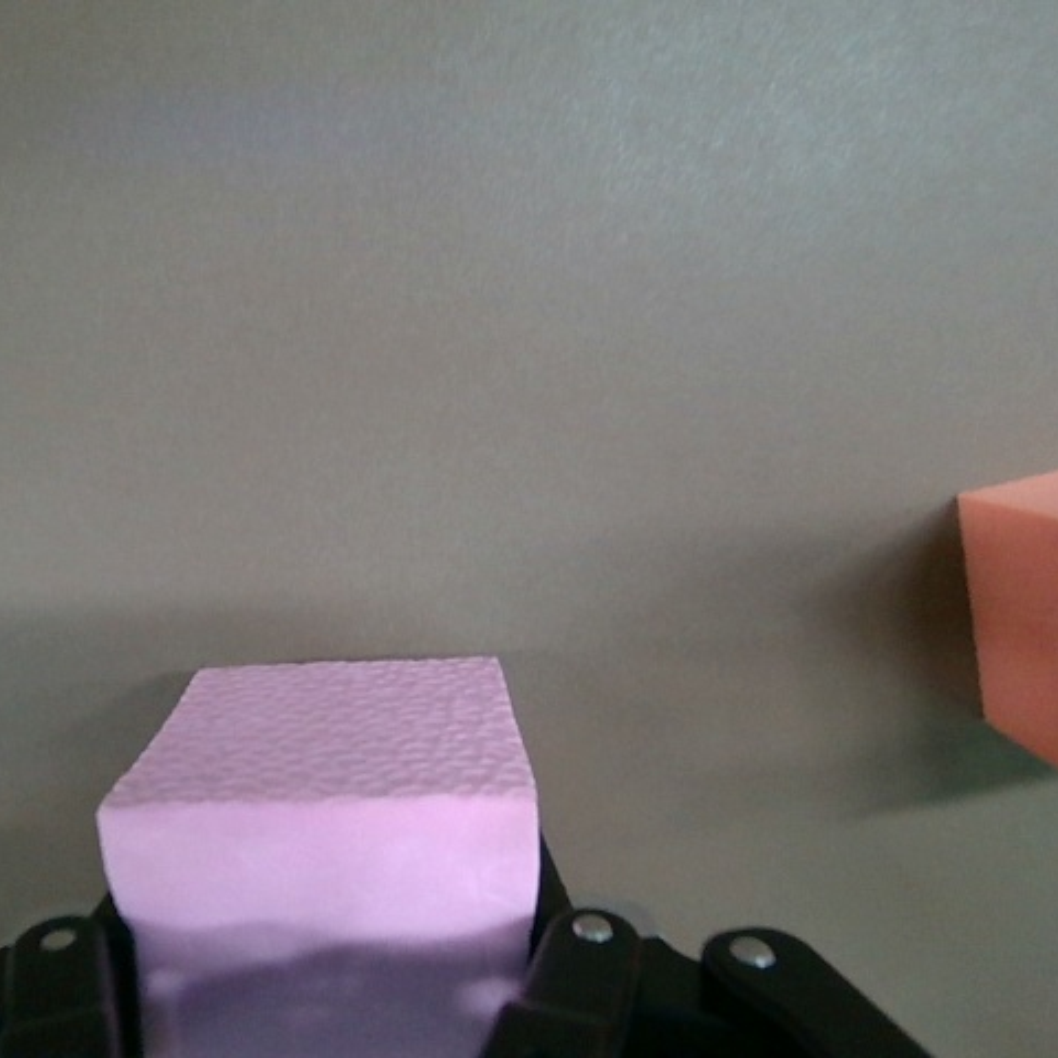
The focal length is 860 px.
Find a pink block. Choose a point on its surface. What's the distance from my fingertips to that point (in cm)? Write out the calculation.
Where the fingertips would meet: pixel (350, 843), depth ≈ 16.4 cm
Pink block: pixel (320, 836), depth ≈ 10.9 cm
Ahead = object depth - fingertip depth = 10.9 - 16.4 = -5.5 cm
Right of the fingertips ≈ 0.0 cm
Down from the fingertips ≈ -2.1 cm
Distance = √(ahead² + right² + down²) = √((-5.5)² + 0.0² + (-2.1)²) = 5.9 cm
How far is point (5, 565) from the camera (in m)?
0.19
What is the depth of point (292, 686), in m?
0.15
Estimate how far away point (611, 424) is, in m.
0.19
